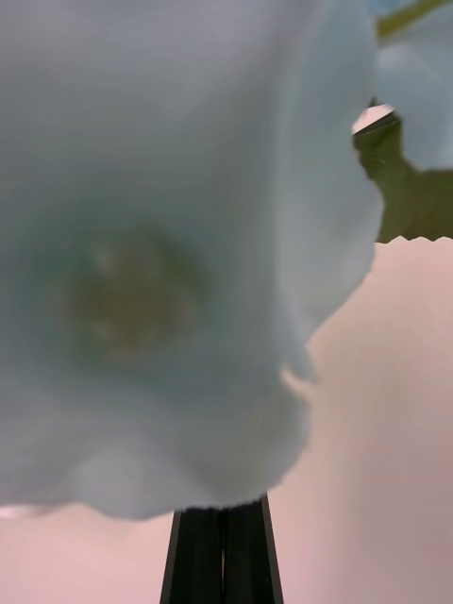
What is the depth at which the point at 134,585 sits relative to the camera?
34.4cm

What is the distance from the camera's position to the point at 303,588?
0.32 metres

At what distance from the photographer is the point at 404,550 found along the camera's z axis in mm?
315

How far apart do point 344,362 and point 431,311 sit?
0.301 feet

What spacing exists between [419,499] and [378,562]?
65 mm

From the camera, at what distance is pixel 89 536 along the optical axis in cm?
35.7

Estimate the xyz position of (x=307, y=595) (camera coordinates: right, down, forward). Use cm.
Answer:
(7.3, 25.7, 32.1)

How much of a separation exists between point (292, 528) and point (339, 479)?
0.06 meters

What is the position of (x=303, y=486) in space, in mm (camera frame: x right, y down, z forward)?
(71, 167, 333)

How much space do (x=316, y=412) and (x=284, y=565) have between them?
0.14 meters

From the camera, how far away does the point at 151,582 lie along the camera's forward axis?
34.2cm

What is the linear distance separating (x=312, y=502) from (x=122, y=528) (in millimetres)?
183

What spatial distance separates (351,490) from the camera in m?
0.33

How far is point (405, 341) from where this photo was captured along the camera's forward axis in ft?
1.10

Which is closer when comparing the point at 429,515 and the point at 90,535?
the point at 429,515

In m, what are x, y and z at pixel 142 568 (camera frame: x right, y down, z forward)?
(-0.078, 0.251, 0.345)

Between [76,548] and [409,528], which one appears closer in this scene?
[409,528]

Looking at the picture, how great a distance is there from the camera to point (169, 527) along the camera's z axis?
344mm

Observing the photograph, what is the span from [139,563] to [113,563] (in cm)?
2.6

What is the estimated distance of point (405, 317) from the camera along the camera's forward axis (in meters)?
0.34
